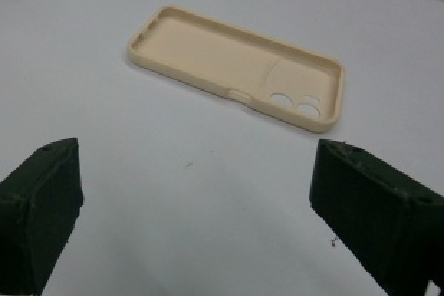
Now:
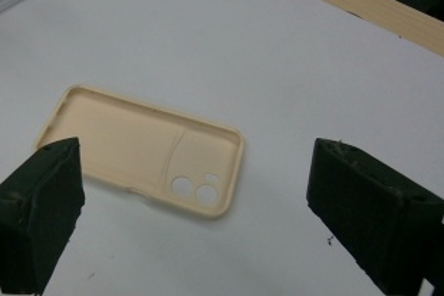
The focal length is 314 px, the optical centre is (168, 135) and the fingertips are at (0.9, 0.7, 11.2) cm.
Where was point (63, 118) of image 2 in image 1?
[155, 32]
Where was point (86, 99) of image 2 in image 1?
[178, 21]
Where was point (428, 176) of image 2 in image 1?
out of view
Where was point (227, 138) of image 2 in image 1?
[324, 71]
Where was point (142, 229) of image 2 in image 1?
[243, 131]
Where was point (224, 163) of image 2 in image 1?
[323, 89]
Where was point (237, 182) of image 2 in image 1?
[342, 102]
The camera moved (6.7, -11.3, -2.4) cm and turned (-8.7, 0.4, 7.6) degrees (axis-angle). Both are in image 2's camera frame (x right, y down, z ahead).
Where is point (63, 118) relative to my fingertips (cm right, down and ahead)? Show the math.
Match in image 1: (155, 32)
Lens distortion: small
With the camera's turn undone = (155, 32) rotated by (8.7, -0.4, -7.6) degrees = (134, -21)
Disparity in y = -21 - 118 = -139 px
Pixels from centre = -21 - 135 = -156 px
Depth = (focal length * move down - pixels from centre * move ahead) / disparity = (314 * (-11.3) - (-156) * (-2.4)) / (-139) = (-3548.2 - 374.4) / (-139) = -3922.6 / (-139) = 28.2 cm
Right of the camera = (x - centre x) * depth / focal length = (63 - 168) * 28.2 / 314 = -9.4 cm
Down from the camera = (y - centre y) * depth / focal length = (118 - 135) * 28.2 / 314 = -1.5 cm
Offset = (right, down, depth) - fingertips = (-9.4, -1.5, 28.2) - (0.9, 0.7, 11.2) = (-10.3, -2.2, 17.0) cm
Between the fingers? no
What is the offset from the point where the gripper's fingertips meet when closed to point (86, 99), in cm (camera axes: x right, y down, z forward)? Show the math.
Match in image 1: (178, 21)
Lens distortion: small
With the camera's turn undone = (178, 21) rotated by (8.7, -0.4, -7.6) degrees = (157, -37)
Disparity in y = -37 - 99 = -136 px
Pixels from centre = -37 - 135 = -172 px
Depth = (focal length * move down - pixels from centre * move ahead) / disparity = (314 * (-11.3) - (-172) * (-2.4)) / (-136) = (-3548.2 - 412.8) / (-136) = -3961 / (-136) = 29.1 cm
Right of the camera = (x - centre x) * depth / focal length = (86 - 168) * 29.1 / 314 = -7.6 cm
Down from the camera = (y - centre y) * depth / focal length = (99 - 135) * 29.1 / 314 = -3.3 cm
Offset = (right, down, depth) - fingertips = (-7.6, -3.3, 29.1) - (0.9, 0.7, 11.2) = (-8.5, -4.0, 17.9) cm
Between the fingers? no
